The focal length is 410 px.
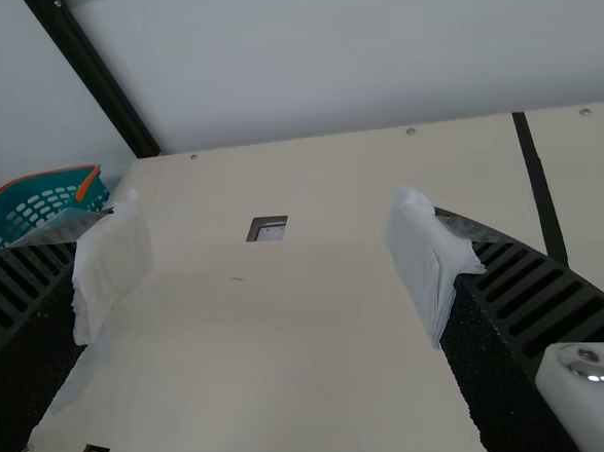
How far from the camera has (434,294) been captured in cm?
9.1

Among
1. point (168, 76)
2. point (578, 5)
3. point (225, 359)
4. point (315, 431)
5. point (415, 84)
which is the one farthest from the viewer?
point (168, 76)

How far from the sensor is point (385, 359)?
0.467 meters

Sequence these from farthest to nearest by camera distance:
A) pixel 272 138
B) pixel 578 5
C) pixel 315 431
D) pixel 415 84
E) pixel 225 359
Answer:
pixel 272 138 > pixel 415 84 > pixel 578 5 > pixel 225 359 > pixel 315 431

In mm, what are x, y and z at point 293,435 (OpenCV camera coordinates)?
(-9, 226, 438)

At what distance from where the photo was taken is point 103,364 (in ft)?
1.857

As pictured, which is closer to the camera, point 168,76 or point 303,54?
point 303,54

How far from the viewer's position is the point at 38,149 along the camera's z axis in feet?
3.276

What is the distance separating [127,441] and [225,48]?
0.616 meters

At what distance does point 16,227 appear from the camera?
0.892 metres

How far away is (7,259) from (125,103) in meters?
0.818

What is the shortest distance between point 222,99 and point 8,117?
22.11 inches

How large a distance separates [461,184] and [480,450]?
35.4 cm

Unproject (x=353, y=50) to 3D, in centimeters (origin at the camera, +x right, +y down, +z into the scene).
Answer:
(8.5, -29.2, 66.7)

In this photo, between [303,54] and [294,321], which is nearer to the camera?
[294,321]

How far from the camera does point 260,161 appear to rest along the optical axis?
2.518ft

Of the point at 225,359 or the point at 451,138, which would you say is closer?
the point at 225,359

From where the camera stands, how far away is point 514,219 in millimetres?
537

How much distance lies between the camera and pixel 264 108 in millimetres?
780

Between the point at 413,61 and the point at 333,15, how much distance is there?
150 mm

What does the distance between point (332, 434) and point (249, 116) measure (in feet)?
1.943

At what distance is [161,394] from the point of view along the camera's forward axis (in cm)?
51.1

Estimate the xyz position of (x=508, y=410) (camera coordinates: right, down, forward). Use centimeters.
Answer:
(3.6, 3.2, 7.1)
